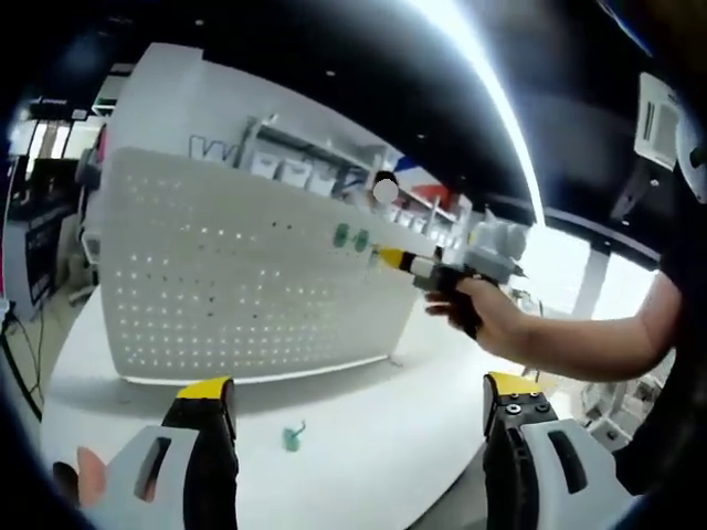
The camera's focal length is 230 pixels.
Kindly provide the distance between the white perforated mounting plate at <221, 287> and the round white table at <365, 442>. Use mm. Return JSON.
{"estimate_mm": 354}
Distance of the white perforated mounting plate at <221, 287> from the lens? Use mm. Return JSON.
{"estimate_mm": 309}
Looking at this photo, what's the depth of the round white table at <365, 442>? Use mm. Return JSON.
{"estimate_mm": 336}
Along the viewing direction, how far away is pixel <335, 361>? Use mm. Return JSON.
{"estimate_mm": 529}
